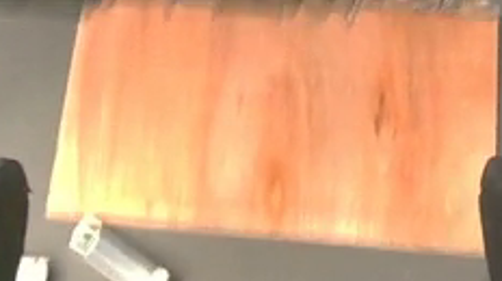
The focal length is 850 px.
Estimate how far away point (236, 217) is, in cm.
42.0
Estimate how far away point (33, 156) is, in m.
0.445
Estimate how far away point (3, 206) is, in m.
0.134
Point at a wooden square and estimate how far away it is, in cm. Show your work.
Location: (228, 119)
Endpoints: (66, 100), (494, 137)
Span in pixels = √((494 - 66)² + (137 - 100)²) = 430 px
Real span ≈ 22.1 cm
Depth = focal length · real span / span in pixels = 850 · 22.1 / 430 = 43.7 cm
